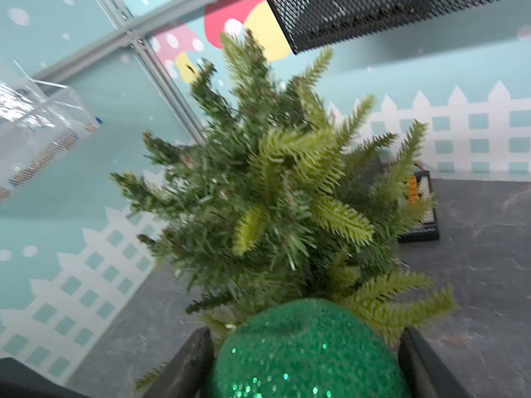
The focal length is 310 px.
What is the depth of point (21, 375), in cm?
17.1
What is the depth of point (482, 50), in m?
0.470
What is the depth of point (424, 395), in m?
0.068
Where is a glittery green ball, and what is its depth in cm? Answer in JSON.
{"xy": [303, 395], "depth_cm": 6.5}
